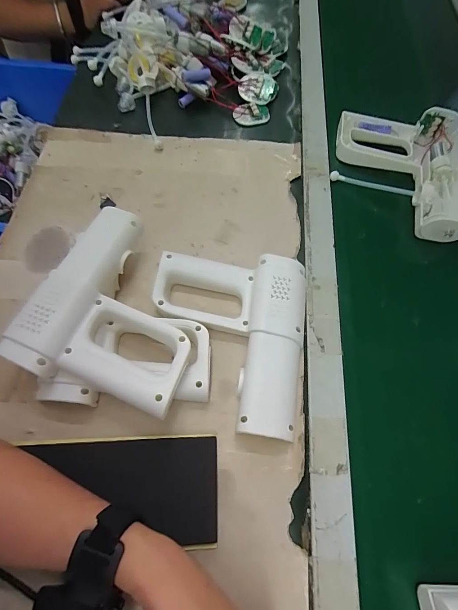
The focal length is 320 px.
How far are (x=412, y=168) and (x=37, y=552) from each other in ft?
2.00

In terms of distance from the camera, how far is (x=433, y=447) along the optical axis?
1.158 feet

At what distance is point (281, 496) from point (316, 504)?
3.6cm

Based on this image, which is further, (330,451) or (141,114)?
(141,114)

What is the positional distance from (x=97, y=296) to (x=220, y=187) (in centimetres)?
24.0

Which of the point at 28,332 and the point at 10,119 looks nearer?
the point at 28,332

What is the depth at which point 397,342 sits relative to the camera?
1.266 ft

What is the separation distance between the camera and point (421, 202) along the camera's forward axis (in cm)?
44.1

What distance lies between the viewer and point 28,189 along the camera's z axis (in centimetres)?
48.1

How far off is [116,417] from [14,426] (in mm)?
103

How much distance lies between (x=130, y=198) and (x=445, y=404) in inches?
18.78

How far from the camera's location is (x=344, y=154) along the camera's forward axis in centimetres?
50.0

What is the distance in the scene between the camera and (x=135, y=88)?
525 millimetres

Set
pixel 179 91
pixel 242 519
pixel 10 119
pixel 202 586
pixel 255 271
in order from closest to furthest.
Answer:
pixel 202 586 < pixel 242 519 < pixel 255 271 < pixel 179 91 < pixel 10 119

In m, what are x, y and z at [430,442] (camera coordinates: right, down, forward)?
(0.224, 0.153, 0.354)

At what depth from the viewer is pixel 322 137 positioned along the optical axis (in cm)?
51.0

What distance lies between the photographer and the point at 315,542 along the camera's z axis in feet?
0.99

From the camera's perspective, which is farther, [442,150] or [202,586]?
[442,150]

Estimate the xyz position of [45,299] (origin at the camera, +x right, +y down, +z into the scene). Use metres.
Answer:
(-0.184, -0.005, 0.325)

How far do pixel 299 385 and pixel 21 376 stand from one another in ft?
0.99

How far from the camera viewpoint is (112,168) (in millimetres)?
480

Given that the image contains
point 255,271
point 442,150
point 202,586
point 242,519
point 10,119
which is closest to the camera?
point 202,586

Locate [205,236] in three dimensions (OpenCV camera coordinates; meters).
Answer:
(-0.032, -0.093, 0.440)
